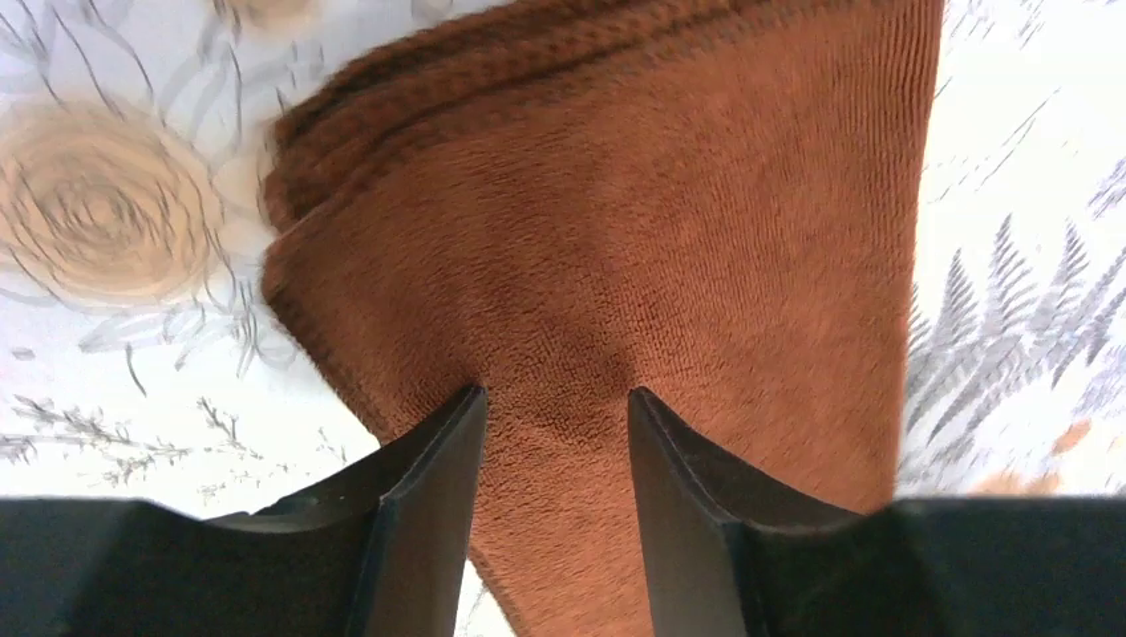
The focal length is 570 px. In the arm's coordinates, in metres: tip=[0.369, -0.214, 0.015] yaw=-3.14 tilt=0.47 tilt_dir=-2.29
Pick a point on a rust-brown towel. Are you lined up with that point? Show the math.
Rust-brown towel: pixel (592, 186)
Going straight down, the gripper lands at: (545, 379)
Gap right in the picture: about 0.013 m
Gap up in the picture: about 0.052 m
Picture right, in the arm's axes = (cos(yaw), sin(yaw)) = (cos(-3.14), sin(-3.14)) = (-1.000, -0.002)
Picture up, in the arm's axes = (-sin(yaw), cos(yaw)) = (0.002, -1.000)
Move = gap right * picture right + gap up * picture up = 0.013 * (-1.000, -0.002) + 0.052 * (0.002, -1.000) = (-0.013, -0.052) m
Target = tip + move = (0.369, -0.214) + (-0.013, -0.052) = (0.356, -0.266) m
Distance to move = sqrt((-0.013)^2 + (-0.052)^2) = 0.054 m
Lined up (within 0.02 m)? 0.054 >= 0.02, so no
